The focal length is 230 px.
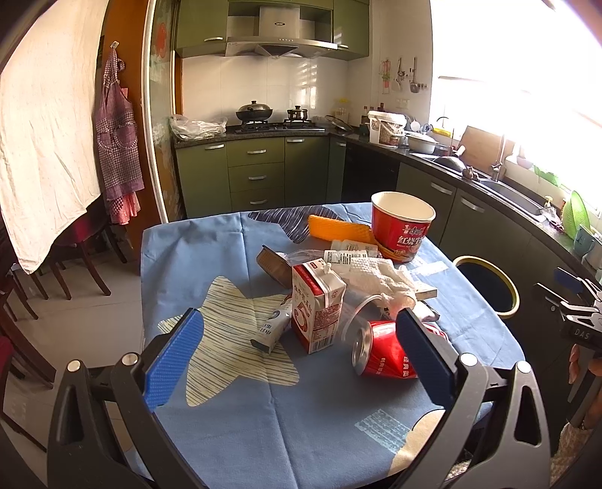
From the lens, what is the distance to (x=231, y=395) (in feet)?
0.730

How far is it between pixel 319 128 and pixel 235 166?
0.783 m

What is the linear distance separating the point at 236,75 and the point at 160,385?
8.020 ft

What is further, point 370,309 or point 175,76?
point 175,76

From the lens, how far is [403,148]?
50.57 inches

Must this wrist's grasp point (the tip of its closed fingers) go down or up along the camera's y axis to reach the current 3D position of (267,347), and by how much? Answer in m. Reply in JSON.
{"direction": "down", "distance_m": 0.088}

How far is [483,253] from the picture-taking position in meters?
0.734

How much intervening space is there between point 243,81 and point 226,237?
2077 millimetres

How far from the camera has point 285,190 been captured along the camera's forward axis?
78.61 inches

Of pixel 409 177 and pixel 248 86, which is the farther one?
pixel 248 86

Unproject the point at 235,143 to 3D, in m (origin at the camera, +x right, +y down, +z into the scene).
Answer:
(-0.491, -0.804, 1.635)

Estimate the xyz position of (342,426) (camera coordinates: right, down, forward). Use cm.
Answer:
(4.9, 19.7, 19.4)

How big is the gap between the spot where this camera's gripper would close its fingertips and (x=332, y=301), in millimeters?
105

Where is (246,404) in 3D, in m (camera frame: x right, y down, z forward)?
(-0.060, 0.180, 0.215)

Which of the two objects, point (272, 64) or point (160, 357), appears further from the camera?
point (272, 64)

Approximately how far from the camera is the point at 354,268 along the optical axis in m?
0.311

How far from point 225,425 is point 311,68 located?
2.679m

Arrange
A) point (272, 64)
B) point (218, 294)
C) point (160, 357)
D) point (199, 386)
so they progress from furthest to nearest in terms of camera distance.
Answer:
point (272, 64) → point (218, 294) → point (199, 386) → point (160, 357)

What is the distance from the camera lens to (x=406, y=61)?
1.324 metres

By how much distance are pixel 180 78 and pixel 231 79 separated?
510mm

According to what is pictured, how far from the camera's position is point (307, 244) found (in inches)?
19.29

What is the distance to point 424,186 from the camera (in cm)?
100.4

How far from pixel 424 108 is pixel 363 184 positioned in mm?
858

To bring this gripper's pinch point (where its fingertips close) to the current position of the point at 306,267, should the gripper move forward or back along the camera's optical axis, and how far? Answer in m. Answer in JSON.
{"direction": "forward", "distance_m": 0.114}

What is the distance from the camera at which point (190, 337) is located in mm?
95

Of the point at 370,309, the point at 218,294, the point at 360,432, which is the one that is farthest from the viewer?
the point at 218,294

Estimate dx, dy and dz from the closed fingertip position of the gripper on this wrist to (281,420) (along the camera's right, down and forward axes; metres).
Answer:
(-0.018, 0.156, 0.071)
